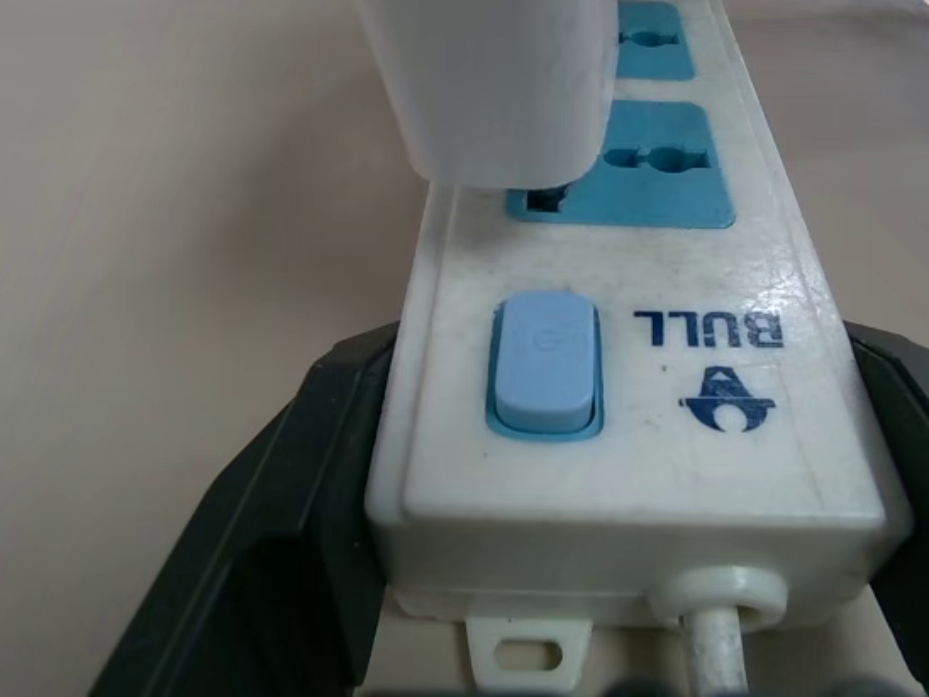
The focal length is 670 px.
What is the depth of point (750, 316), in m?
0.084
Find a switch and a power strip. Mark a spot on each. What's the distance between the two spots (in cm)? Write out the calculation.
Switch: at (548, 345), depth ≈ 7.6 cm
Power strip: at (733, 480), depth ≈ 6.9 cm
Gap in the image plane ≈ 2.4 cm
Depth gap = 7.6 - 6.9 = 0.7 cm
Distance = √(gap in the image plane² + depth gap²) = √(2.4² + 0.7²) = 2.5 cm
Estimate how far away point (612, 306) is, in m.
0.085
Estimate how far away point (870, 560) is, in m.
0.071
